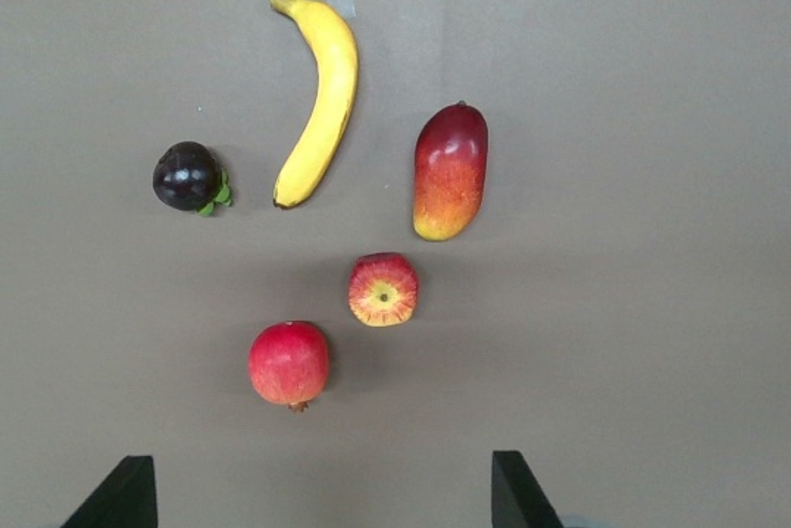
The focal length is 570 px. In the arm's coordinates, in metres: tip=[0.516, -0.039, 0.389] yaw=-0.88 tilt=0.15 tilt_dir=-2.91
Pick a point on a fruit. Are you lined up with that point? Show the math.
Fruit: pixel (288, 364)
Going straight down, the gripper lands at: (379, 224)
Gap right in the picture ~ -0.081 m
Gap up in the picture ~ -0.115 m
Picture right, in the arm's axes = (cos(yaw), sin(yaw)) = (cos(-0.88), sin(-0.88)) = (0.637, -0.771)
Picture up, in the arm's axes = (-sin(yaw), cos(yaw)) = (0.771, 0.637)
Move = gap right * picture right + gap up * picture up = -0.081 * (0.637, -0.771) + (-0.115) * (0.771, 0.637) = (-0.140, -0.011) m
Goal = tip + move = (0.516, -0.039) + (-0.140, -0.011) = (0.376, -0.050) m
Distance to move = sqrt((-0.140)**2 + (-0.011)**2) = 0.140 m
Lined up (within 0.02 m)? 0.140 >= 0.02, so no
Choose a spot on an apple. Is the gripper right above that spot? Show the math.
Apple: pixel (383, 289)
Going straight down, the gripper lands at: (379, 224)
Gap right in the picture ~ 0.005 m
Gap up in the picture ~ -0.047 m
Picture right, in the arm's axes = (cos(yaw), sin(yaw)) = (cos(-0.88), sin(-0.88)) = (0.637, -0.771)
Picture up, in the arm's axes = (-sin(yaw), cos(yaw)) = (0.771, 0.637)
Move = gap right * picture right + gap up * picture up = 0.005 * (0.637, -0.771) + (-0.047) * (0.771, 0.637) = (-0.033, -0.034) m
Goal = tip + move = (0.516, -0.039) + (-0.033, -0.034) = (0.483, -0.073) m
Distance to move = sqrt((-0.033)**2 + (-0.034)**2) = 0.047 m
Lined up (within 0.02 m)? 0.047 >= 0.02, so no
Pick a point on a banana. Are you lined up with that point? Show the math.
Banana: pixel (319, 96)
Going straight down, the gripper lands at: (379, 224)
Gap right in the picture ~ -0.050 m
Gap up in the picture ~ 0.120 m
Picture right, in the arm's axes = (cos(yaw), sin(yaw)) = (cos(-0.88), sin(-0.88)) = (0.637, -0.771)
Picture up, in the arm's axes = (-sin(yaw), cos(yaw)) = (0.771, 0.637)
Move = gap right * picture right + gap up * picture up = -0.050 * (0.637, -0.771) + 0.120 * (0.771, 0.637) = (0.061, 0.115) m
Goal = tip + move = (0.516, -0.039) + (0.061, 0.115) = (0.577, 0.076) m
Distance to move = sqrt(0.061**2 + 0.115**2) = 0.130 m
Lined up (within 0.02 m)? 0.130 >= 0.02, so no
